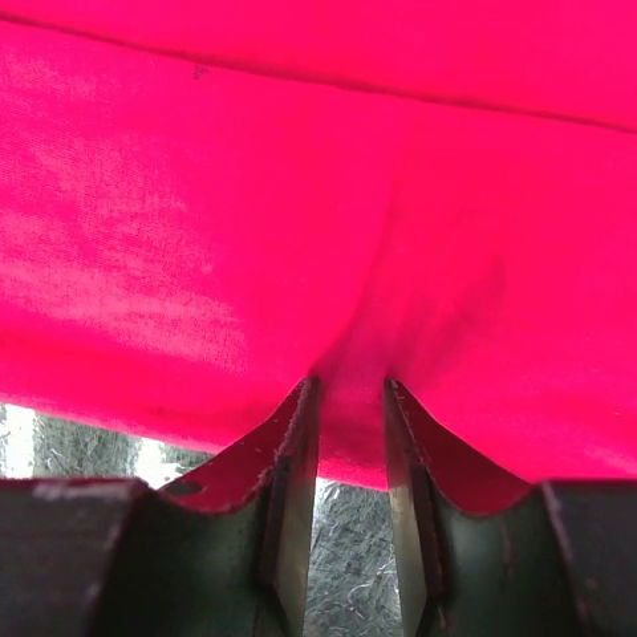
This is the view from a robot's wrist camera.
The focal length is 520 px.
The z-distance from the camera to the crimson cloth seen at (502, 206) is 12.5 centimetres.
Relative to the jaws, the side-to-side position of the crimson cloth is 3.7 centimetres right.
